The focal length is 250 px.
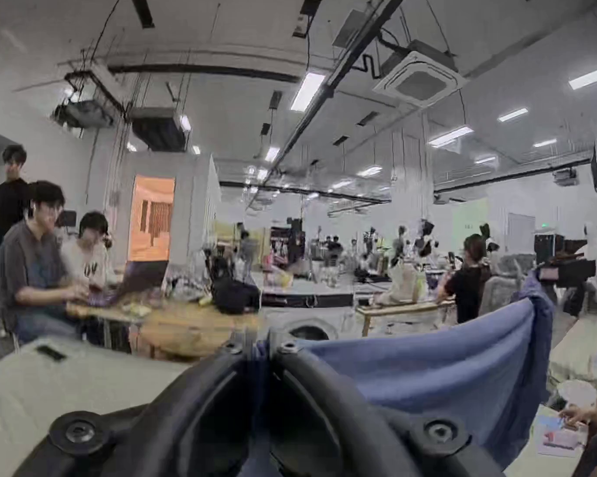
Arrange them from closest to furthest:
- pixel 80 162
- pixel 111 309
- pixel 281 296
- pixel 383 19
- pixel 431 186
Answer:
1. pixel 111 309
2. pixel 281 296
3. pixel 383 19
4. pixel 80 162
5. pixel 431 186

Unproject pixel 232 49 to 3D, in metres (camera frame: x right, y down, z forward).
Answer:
(-1.228, -3.981, 4.061)

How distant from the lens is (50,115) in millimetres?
2937

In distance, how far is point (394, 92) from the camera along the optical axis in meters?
3.050

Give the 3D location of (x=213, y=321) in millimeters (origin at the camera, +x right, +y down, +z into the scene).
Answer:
(-388, 402, 1089)

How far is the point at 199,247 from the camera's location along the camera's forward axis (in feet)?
18.922

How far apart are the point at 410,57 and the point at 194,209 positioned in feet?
17.870

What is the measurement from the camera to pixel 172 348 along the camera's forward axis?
1.274 metres

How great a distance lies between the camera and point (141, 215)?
17.245 ft

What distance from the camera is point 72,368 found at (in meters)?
0.573

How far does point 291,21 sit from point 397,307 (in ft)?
16.586

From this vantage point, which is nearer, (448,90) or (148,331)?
(148,331)

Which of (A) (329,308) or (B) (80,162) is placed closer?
(A) (329,308)

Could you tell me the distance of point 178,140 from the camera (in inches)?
197.33

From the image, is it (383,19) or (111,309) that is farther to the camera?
(383,19)

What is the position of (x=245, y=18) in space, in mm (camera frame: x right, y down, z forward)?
(-809, -4153, 3388)

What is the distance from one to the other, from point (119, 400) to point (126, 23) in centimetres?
613.9

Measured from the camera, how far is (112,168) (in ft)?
14.960

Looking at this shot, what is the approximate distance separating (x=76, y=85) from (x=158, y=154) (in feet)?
9.077

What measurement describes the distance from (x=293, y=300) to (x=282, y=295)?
70 millimetres

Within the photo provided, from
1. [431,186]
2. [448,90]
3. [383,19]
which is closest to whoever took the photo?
[383,19]

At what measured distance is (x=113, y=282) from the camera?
144.6 cm

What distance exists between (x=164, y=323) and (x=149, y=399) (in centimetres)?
39.6
